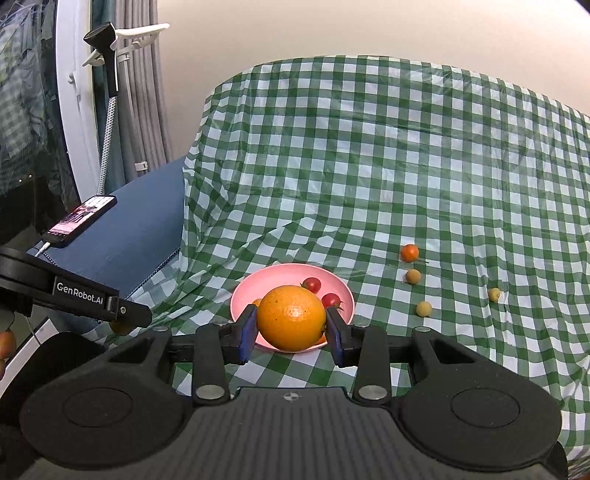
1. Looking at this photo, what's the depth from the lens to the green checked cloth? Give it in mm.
683 mm
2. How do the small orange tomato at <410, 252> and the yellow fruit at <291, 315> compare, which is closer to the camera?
The yellow fruit
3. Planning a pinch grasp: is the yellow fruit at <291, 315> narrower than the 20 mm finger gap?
No
